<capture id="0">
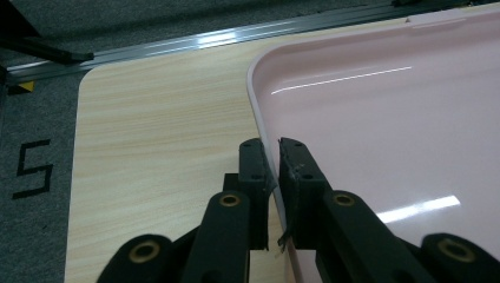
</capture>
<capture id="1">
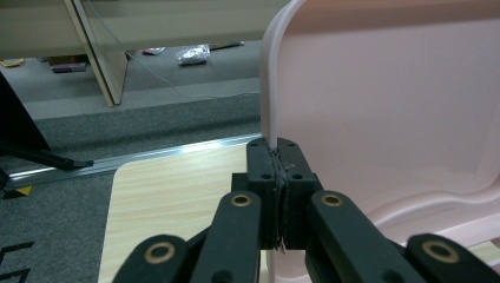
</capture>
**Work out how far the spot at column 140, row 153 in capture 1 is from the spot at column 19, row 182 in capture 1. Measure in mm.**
approximately 481 millimeters

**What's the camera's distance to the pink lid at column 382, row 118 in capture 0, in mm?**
approximately 183 millimeters

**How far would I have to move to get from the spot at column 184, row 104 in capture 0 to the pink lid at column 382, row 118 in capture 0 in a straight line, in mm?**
approximately 163 millimeters

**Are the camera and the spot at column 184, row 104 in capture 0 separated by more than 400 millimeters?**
no

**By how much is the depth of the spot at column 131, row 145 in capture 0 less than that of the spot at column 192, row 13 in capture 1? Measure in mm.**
1002 millimeters

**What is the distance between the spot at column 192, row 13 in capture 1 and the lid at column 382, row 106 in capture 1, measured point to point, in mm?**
approximately 1256 millimeters

